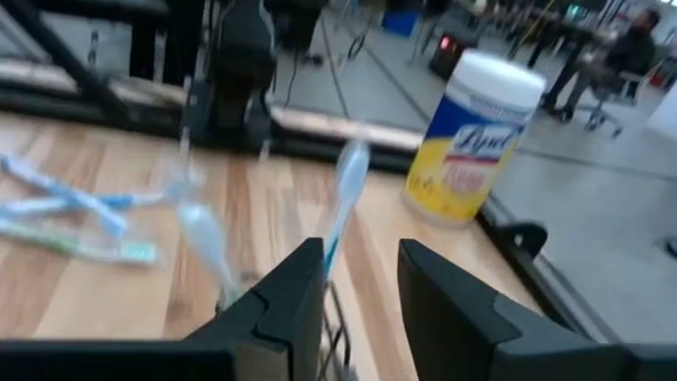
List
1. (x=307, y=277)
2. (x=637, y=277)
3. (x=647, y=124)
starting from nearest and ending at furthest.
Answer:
1. (x=307, y=277)
2. (x=637, y=277)
3. (x=647, y=124)

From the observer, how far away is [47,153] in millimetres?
466

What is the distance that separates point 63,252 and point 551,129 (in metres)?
5.058

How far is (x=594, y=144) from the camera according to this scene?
467.0 centimetres

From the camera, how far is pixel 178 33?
92.4 cm

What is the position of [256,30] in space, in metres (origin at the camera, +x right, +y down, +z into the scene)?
(-0.099, -0.192, 0.500)

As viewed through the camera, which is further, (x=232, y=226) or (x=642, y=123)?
(x=642, y=123)

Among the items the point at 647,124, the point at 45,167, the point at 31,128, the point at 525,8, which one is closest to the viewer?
the point at 45,167

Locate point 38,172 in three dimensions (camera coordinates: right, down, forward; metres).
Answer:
(-0.321, -0.019, 0.435)

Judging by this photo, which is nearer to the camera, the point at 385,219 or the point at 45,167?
the point at 45,167

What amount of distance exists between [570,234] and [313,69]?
2642 millimetres

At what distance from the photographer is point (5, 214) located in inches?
14.75

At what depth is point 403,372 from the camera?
36.6 cm

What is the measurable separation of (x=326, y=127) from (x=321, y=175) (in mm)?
169

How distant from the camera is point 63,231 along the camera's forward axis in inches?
14.90

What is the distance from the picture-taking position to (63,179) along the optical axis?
0.437 m

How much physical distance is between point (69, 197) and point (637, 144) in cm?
605.4

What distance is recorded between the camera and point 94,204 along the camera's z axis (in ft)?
1.360

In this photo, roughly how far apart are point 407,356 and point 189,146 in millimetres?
382

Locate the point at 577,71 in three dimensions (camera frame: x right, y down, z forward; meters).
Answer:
(2.730, -1.368, 4.904)

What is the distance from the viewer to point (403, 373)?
36.6 centimetres

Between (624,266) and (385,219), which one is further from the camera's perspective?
(624,266)

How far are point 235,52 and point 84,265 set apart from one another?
29.0cm
